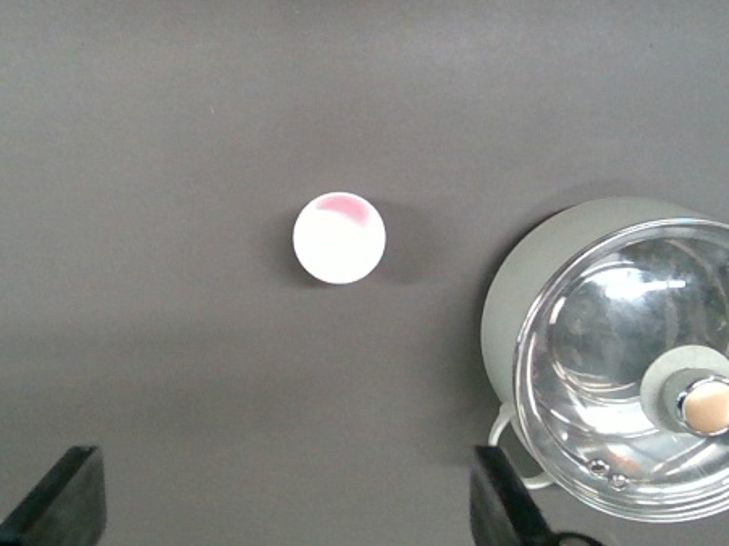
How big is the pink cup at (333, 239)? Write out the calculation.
True span ≈ 7.9 cm
Endpoints: (291, 239), (385, 239)
Span in the image = 385 - 291 = 94 px
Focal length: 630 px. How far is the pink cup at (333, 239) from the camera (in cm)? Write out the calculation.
Depth = focal length · true span / span in the image = 630 · 7.9 / 94 = 52.9 cm
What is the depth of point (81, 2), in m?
0.572
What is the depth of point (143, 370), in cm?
63.2
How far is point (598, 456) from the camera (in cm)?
51.2
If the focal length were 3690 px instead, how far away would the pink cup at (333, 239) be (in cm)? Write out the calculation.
Depth = focal length · true span / span in the image = 3690 · 7.9 / 94 = 310.1 cm
